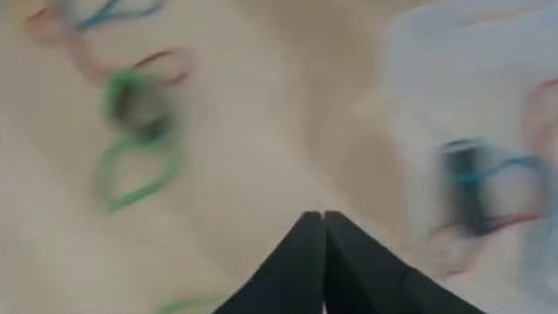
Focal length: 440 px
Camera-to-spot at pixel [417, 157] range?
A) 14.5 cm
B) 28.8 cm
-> B)
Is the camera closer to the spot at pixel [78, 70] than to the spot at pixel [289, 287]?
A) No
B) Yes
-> A)
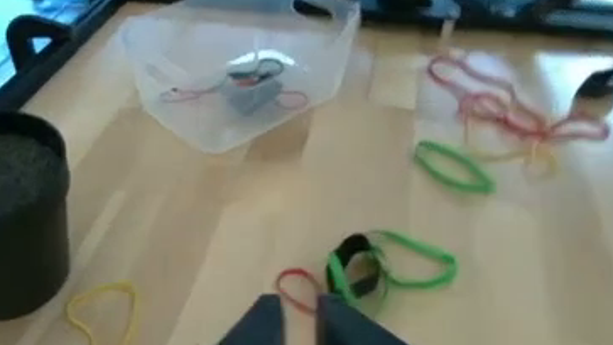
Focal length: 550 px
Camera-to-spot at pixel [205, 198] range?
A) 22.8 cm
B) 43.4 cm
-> B)
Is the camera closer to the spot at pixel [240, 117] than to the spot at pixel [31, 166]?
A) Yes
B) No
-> B)
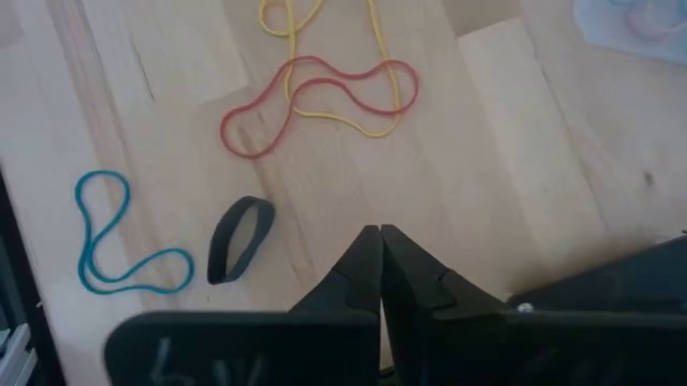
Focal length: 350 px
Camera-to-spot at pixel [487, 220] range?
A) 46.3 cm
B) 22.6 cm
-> B)
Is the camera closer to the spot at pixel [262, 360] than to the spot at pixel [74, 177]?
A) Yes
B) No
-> A)
